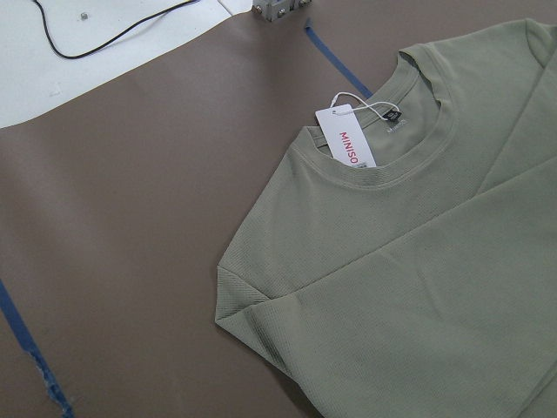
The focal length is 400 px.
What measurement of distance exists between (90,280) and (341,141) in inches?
10.61

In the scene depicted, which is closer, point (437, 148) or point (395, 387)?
point (395, 387)

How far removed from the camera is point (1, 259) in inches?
13.53

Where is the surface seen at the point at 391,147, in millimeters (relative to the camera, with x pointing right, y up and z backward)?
(117, 66, -421)

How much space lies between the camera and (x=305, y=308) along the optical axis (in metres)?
0.348

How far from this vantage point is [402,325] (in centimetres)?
35.0

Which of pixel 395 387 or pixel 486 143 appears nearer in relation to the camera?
pixel 395 387

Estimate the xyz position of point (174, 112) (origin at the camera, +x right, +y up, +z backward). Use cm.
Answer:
(-10.7, 10.1, -41.5)

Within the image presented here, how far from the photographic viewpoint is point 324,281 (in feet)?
1.175

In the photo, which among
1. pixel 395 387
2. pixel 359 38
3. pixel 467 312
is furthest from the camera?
pixel 359 38

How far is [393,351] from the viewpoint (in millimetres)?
340

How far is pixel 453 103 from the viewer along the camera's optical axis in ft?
1.478

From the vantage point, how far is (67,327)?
0.328 meters

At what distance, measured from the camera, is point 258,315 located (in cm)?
34.2

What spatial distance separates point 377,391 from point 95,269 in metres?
0.256

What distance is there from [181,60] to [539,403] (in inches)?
18.44

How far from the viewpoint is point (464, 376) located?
33.6cm

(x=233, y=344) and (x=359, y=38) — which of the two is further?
(x=359, y=38)

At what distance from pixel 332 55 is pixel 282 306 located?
0.291 metres

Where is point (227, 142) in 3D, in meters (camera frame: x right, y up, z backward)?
(-0.052, 0.069, -0.407)

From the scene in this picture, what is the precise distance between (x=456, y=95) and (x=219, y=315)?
351 millimetres

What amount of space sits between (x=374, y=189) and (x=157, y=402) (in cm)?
26.8

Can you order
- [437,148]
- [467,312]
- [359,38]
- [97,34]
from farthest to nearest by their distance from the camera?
[97,34] > [359,38] > [437,148] > [467,312]
